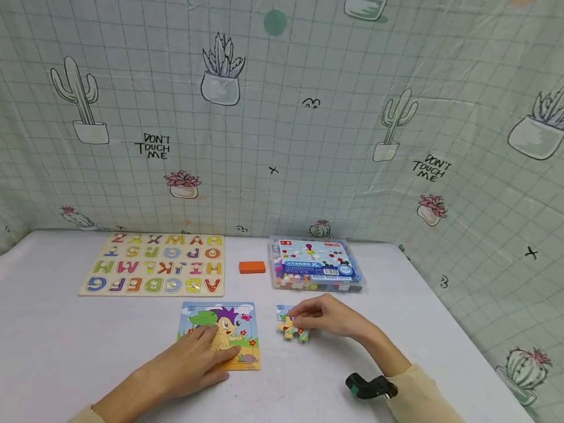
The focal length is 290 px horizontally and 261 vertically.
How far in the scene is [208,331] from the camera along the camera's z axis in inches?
19.00

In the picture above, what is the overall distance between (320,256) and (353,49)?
476 millimetres

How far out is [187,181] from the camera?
638 mm

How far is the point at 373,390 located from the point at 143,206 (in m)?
0.589

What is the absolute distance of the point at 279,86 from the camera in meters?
0.530

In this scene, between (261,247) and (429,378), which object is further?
(261,247)

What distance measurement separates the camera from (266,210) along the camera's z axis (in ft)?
2.349

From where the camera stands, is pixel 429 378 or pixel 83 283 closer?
pixel 429 378

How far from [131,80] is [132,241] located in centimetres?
41.4

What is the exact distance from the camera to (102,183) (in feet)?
1.893

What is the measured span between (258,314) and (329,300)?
153mm

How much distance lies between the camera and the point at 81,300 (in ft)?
1.689

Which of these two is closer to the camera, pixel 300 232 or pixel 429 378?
pixel 429 378

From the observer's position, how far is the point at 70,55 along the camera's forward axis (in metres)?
0.427

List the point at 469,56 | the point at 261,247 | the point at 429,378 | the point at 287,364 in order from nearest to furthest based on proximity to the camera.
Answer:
1. the point at 429,378
2. the point at 287,364
3. the point at 469,56
4. the point at 261,247

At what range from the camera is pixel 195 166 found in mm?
616

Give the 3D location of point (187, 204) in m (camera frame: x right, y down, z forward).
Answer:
(-0.233, -0.018, 0.684)

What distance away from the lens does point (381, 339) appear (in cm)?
46.2

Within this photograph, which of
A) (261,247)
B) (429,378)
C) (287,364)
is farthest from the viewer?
(261,247)

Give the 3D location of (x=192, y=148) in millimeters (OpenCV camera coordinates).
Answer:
(-188, -148, 585)

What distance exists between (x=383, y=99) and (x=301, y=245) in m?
0.398

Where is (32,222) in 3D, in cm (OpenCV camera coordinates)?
(-61.6, 3.0, 63.8)

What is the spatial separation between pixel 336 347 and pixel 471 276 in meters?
0.327
